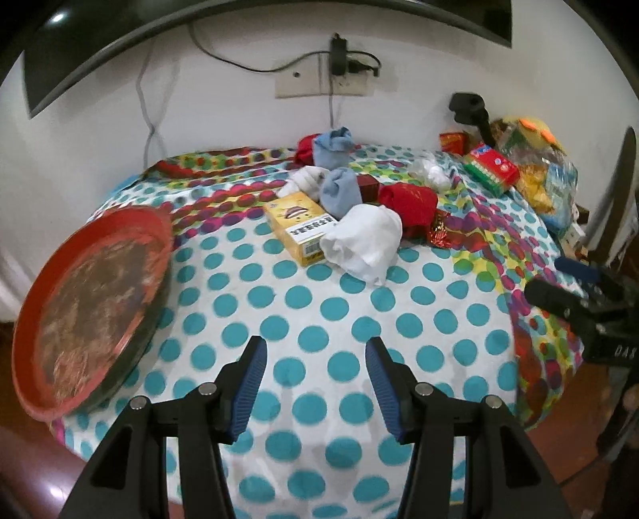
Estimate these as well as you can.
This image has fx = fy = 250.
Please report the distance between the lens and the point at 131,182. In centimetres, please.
About 35.5 centimetres.
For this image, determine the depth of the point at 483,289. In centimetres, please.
About 20.4 centimetres.
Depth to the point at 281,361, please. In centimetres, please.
About 17.8 centimetres.
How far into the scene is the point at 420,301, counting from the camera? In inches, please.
About 8.2 inches.
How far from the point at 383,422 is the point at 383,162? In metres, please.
About 0.410 metres.
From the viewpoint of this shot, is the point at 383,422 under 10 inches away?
Yes.
